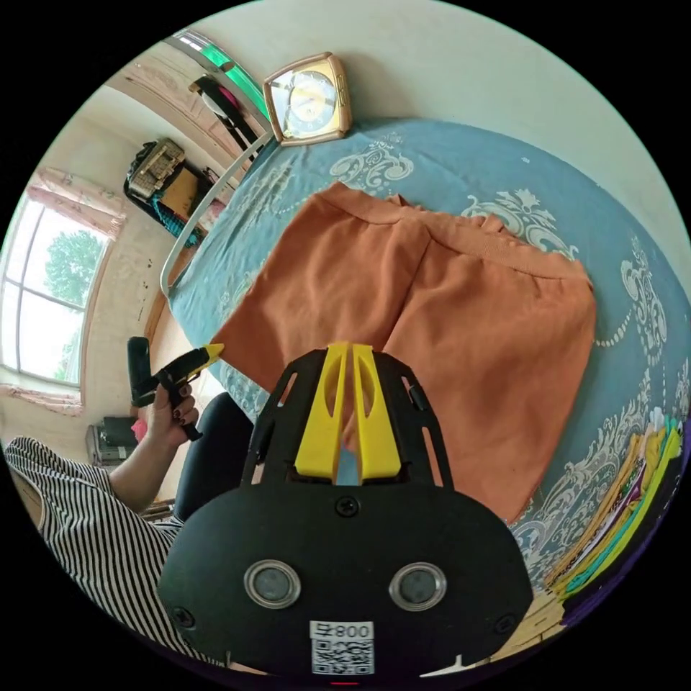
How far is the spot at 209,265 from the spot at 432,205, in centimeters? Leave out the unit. 66.4
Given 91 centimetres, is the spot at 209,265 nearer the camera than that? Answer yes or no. yes
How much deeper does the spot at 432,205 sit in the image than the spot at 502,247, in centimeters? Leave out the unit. 7.9
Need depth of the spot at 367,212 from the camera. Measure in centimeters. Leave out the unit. 31.2
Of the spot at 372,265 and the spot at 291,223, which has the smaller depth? spot at 372,265
